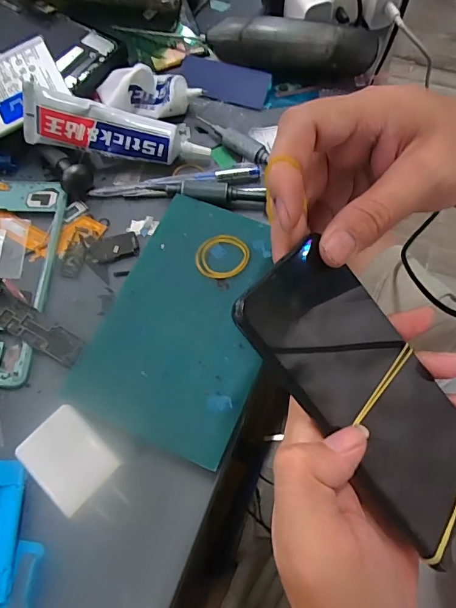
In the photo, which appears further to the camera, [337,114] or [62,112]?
[62,112]

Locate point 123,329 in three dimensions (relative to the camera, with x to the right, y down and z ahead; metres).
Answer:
(-0.068, 0.017, 0.285)

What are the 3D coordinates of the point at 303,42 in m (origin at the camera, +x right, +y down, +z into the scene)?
(0.063, -0.220, 0.367)

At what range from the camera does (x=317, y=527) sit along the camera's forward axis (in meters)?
0.163

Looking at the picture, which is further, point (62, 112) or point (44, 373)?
point (62, 112)

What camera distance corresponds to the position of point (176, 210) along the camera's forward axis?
1.042 ft

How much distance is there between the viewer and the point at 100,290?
0.313 m

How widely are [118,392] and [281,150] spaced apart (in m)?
0.168

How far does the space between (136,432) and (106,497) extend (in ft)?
0.126

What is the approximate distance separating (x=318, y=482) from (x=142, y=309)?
164 mm

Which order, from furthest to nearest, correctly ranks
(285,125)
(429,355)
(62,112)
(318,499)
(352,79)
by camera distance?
(352,79) → (62,112) → (429,355) → (285,125) → (318,499)

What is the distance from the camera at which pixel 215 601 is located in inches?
20.39

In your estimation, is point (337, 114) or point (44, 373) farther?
point (44, 373)

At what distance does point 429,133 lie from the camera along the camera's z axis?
21.5cm

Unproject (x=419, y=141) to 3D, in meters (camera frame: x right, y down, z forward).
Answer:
(0.094, -0.080, 0.214)

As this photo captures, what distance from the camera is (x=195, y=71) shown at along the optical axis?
0.399 meters

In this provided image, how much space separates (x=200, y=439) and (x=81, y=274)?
0.491ft

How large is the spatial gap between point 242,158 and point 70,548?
294mm

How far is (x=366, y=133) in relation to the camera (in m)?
0.215

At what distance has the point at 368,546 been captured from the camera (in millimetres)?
170

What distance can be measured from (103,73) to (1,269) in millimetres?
189

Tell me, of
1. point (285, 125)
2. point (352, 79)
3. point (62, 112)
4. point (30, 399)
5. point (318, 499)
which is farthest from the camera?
point (352, 79)

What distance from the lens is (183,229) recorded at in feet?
1.019
